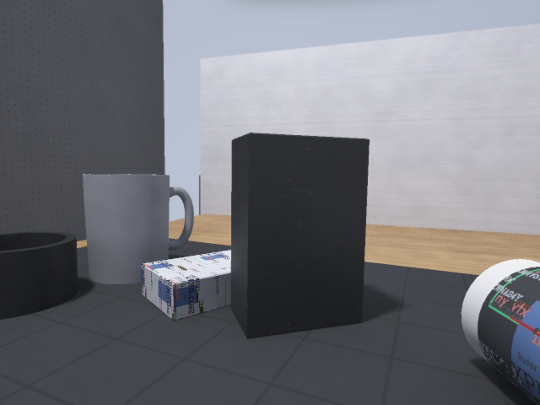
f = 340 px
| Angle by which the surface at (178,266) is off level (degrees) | 0° |
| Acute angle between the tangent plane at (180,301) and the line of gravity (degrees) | 0° |
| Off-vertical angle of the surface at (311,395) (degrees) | 90° |
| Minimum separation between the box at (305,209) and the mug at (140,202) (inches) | 4in |
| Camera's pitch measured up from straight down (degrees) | 85° |
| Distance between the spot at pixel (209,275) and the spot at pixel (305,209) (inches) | 4in |
